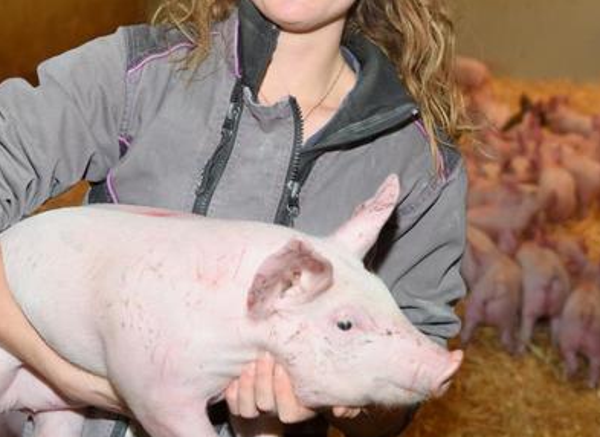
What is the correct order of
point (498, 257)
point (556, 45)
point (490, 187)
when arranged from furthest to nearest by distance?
point (556, 45), point (490, 187), point (498, 257)

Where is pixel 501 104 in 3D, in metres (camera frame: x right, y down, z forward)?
(1.23, -0.70, 8.08)

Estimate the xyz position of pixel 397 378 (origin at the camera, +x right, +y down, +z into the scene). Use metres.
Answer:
(0.12, 0.19, 1.58)

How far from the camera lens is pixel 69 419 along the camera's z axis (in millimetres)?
1939

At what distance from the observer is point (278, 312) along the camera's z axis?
1570 mm

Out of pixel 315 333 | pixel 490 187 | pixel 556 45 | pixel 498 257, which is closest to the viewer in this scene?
pixel 315 333

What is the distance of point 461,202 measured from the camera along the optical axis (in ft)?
6.55

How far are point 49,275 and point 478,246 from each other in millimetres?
3688

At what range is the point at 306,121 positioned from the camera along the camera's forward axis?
1911 mm

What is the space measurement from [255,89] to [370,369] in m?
0.50

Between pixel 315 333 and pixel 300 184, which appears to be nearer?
pixel 315 333

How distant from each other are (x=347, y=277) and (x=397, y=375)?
13 centimetres

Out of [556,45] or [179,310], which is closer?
[179,310]

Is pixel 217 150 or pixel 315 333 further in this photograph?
pixel 217 150

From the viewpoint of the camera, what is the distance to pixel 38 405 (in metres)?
1.89

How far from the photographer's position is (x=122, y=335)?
162cm

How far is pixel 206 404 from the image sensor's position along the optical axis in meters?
1.63

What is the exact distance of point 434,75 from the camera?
6.70ft

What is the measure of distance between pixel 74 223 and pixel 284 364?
14.6 inches

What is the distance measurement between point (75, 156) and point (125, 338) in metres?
0.33

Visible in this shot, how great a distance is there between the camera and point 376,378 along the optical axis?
1.58 metres

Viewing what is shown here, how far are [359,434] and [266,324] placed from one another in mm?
466

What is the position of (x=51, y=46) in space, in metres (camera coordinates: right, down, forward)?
(-1.58, -1.09, 8.35)
